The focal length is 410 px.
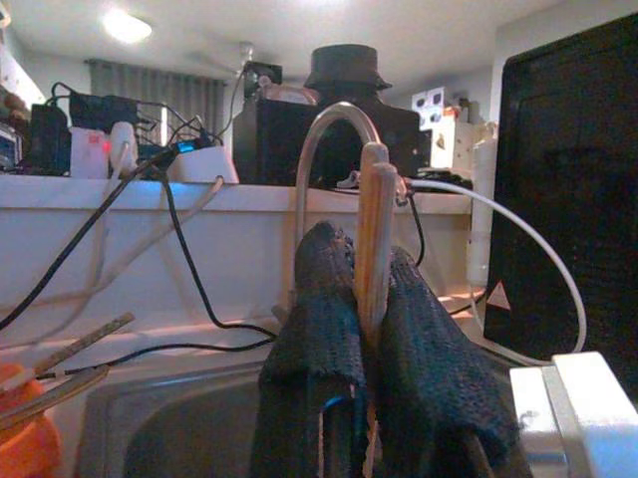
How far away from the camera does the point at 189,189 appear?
49.9cm

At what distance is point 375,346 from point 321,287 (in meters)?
0.014

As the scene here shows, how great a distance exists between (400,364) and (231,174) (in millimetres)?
481

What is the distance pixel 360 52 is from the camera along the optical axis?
2.353ft

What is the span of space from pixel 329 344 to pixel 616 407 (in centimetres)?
10.9

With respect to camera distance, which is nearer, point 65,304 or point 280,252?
point 65,304

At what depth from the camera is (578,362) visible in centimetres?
13.7

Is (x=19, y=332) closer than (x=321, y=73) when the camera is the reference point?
Yes

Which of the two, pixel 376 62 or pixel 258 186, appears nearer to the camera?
pixel 258 186

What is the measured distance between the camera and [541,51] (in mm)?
518

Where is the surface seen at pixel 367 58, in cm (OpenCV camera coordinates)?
(8.4, -34.3, 72.4)

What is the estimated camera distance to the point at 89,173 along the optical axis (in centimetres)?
49.0

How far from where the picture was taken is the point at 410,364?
61mm

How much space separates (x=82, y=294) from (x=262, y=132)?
34.9 centimetres

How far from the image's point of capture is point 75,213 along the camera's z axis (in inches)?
17.63

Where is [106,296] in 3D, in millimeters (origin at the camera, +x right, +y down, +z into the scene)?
(-259, 60, 480)

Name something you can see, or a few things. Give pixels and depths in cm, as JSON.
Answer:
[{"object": "stick", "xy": [375, 250], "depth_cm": 6.8}]

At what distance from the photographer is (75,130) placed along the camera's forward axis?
1.594ft
